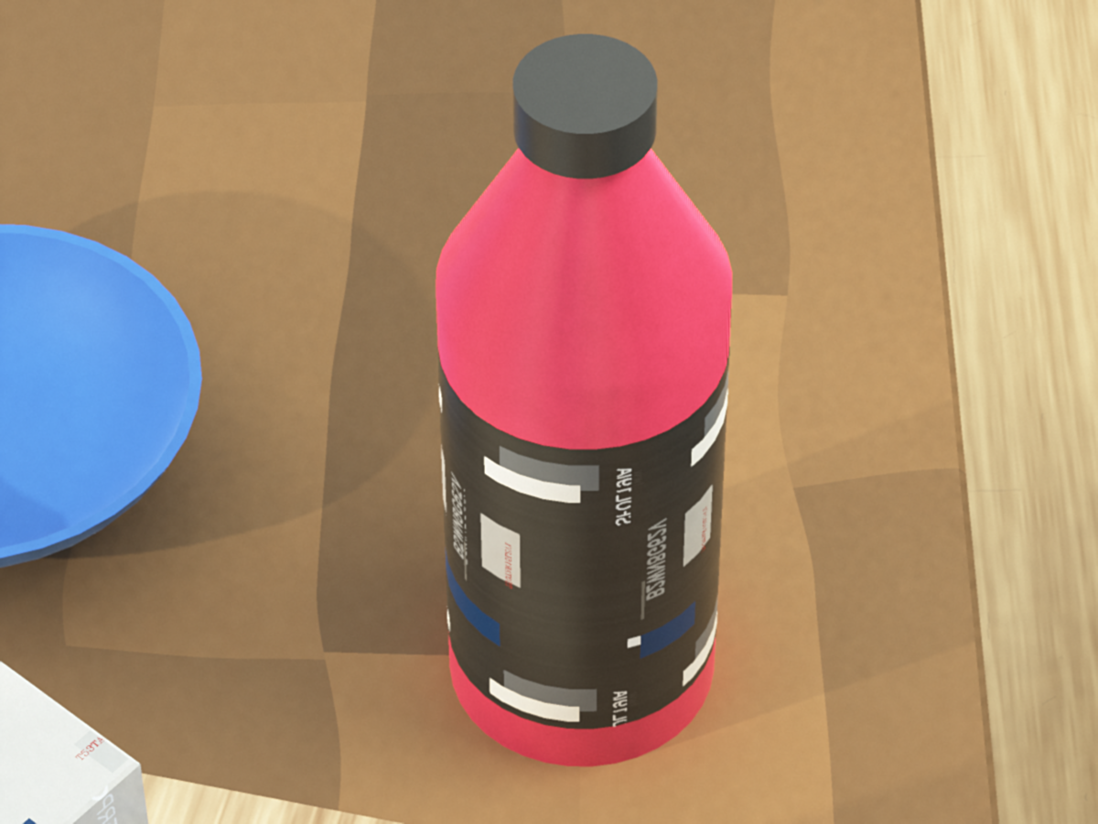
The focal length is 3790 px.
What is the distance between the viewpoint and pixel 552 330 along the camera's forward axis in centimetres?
80.2

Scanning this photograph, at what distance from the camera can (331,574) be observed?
94.7 cm

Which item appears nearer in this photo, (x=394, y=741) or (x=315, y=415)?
(x=394, y=741)

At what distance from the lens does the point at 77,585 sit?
945 mm

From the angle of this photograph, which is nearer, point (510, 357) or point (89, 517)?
point (510, 357)

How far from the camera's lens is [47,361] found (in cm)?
98.8

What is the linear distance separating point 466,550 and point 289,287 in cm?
16.5

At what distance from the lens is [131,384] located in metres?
0.98

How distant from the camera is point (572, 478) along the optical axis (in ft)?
2.72

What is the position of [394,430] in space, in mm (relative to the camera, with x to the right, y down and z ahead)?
(-40, 5, 978)

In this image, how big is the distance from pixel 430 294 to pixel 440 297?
0.616 ft

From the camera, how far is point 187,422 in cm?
94.2

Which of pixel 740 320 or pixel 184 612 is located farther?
pixel 740 320

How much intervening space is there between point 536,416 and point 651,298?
0.04 metres

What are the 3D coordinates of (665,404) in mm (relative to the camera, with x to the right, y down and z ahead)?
(25, -2, 817)

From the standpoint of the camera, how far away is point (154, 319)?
97.4cm

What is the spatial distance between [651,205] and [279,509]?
198 millimetres
